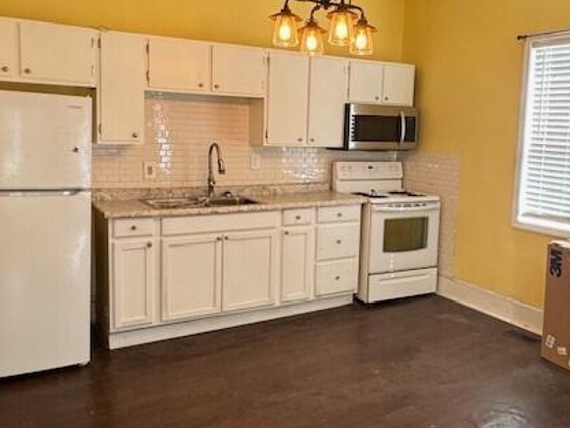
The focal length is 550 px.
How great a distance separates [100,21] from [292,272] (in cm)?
231

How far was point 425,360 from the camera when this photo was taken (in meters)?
3.62

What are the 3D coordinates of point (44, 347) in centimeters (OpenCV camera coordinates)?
(-139, 77, 340)

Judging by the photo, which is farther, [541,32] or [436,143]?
[436,143]

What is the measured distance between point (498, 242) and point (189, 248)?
2.43 meters

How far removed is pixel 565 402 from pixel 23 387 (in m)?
3.07

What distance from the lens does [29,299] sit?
10.9 feet

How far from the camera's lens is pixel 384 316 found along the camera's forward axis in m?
4.45

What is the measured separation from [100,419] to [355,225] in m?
2.40

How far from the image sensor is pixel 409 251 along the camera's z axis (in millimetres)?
4739

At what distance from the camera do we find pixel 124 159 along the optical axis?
4.20 metres

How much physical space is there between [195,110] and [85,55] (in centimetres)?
94

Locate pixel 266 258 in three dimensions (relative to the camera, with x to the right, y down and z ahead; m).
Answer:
(-0.13, 0.33, 4.18)

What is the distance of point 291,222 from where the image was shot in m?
4.25

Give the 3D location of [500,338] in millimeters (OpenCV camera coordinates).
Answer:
(1595, 917, 3968)

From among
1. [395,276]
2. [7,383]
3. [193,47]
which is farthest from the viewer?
[395,276]

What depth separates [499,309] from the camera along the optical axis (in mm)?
4371

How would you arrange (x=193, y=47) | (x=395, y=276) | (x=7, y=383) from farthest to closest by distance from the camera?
1. (x=395, y=276)
2. (x=193, y=47)
3. (x=7, y=383)

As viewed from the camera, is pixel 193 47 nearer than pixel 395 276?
Yes

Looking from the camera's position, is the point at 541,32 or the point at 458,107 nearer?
the point at 541,32

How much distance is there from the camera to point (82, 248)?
342 centimetres

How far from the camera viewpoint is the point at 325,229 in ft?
14.5

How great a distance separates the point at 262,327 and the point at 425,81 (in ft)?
8.81
